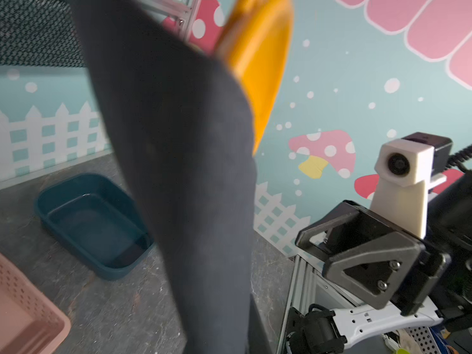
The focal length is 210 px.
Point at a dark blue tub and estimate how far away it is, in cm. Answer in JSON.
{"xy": [86, 211], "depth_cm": 52.3}
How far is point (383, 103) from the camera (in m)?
0.538
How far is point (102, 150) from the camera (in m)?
0.718
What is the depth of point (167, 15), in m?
0.610
